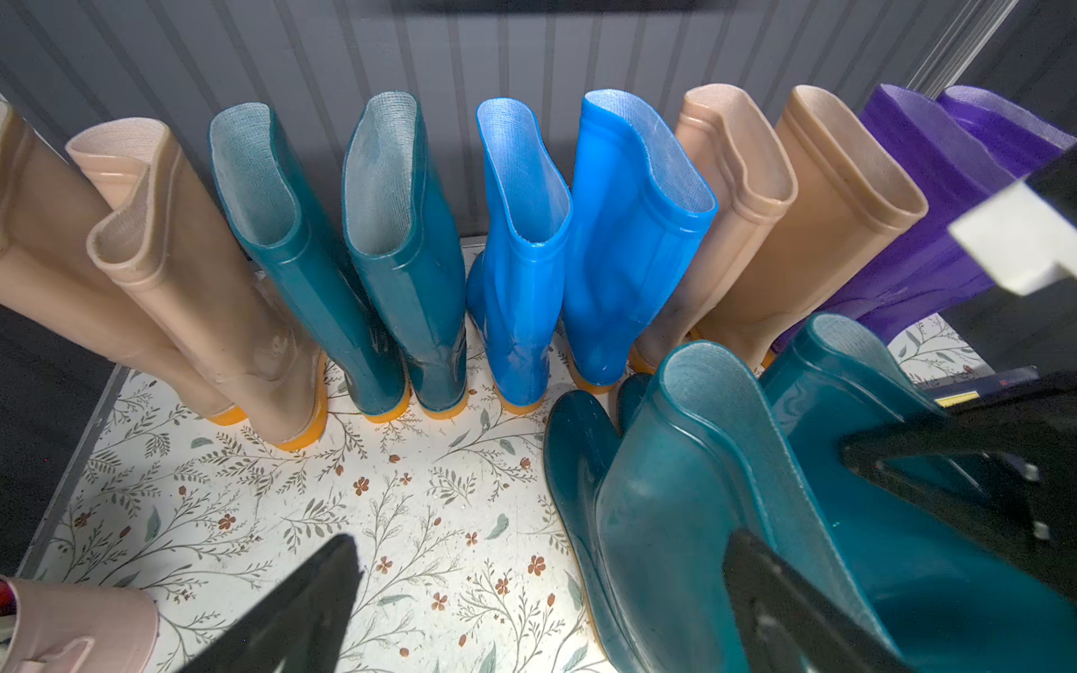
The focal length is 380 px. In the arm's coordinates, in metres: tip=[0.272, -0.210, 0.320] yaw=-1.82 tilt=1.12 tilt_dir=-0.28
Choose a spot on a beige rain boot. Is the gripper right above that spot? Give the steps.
Beige rain boot: pixel (858, 202)
Going straight down, the gripper lands at: (520, 617)
Gap right in the image ≈ 0.234 m
Gap up in the image ≈ 0.217 m
Image right, in the arm's axes = (cos(yaw), sin(yaw)) = (cos(-1.82), sin(-1.82)) = (-0.247, -0.969)
Image up, in the arm's axes = (-sin(yaw), cos(yaw)) = (0.969, -0.247)
Move = gap right × image right + gap up × image up = 0.234 × (-0.247, -0.969) + 0.217 × (0.969, -0.247) = (0.152, -0.280) m
Target = tip + move = (0.272, -0.210) + (0.152, -0.280) = (0.424, -0.490) m
Distance to move = √(0.152² + (-0.280)²) = 0.319 m
Lined up (within 0.02 m)? 0.319 ≥ 0.02, so no
